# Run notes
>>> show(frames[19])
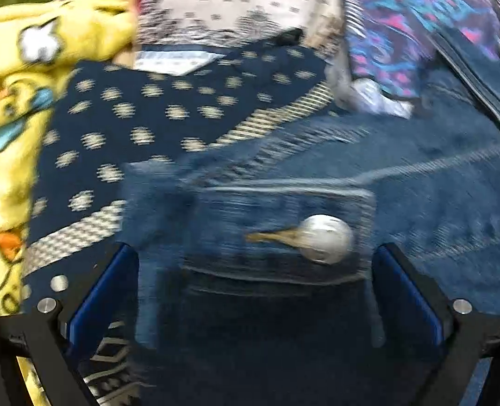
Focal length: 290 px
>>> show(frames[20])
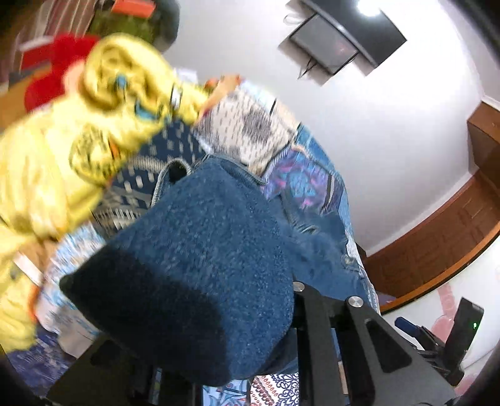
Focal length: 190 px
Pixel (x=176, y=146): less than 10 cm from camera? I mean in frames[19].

nope

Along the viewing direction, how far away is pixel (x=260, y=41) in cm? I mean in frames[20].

96.1 cm

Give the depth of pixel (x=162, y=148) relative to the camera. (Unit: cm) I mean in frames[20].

24.7 cm

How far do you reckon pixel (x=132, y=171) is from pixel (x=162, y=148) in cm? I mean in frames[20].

6.5 cm

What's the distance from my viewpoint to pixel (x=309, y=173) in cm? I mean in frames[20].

55.2 cm

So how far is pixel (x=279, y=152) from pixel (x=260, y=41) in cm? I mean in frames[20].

102.8 cm

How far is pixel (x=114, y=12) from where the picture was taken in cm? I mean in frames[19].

20.7 cm

